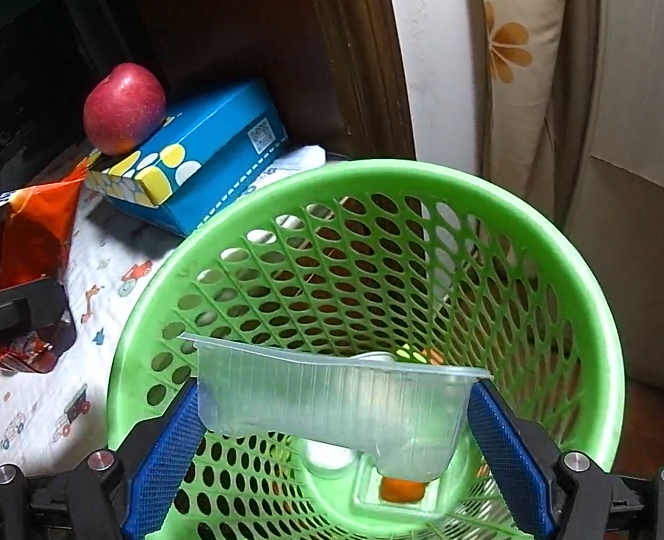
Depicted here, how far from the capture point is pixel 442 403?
0.105 m

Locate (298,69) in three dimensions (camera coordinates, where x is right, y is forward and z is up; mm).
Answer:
(-31, 305, 182)

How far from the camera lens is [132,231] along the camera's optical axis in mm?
389

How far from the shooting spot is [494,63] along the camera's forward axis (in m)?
0.462

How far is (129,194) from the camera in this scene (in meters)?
0.301

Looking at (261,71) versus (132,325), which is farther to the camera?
(261,71)

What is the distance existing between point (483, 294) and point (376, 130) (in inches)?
7.57

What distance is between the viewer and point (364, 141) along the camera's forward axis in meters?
0.351

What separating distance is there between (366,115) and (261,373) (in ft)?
0.939

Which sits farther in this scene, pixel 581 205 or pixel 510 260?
pixel 581 205

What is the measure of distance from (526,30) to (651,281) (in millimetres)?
426

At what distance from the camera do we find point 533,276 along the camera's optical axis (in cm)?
20.1

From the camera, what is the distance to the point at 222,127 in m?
0.309

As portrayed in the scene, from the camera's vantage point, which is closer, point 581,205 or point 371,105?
point 371,105

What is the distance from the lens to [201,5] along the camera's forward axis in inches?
11.85

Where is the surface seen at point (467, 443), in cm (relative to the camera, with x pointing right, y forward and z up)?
(13.8, 33.5, -17.5)

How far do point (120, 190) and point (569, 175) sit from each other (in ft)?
2.626
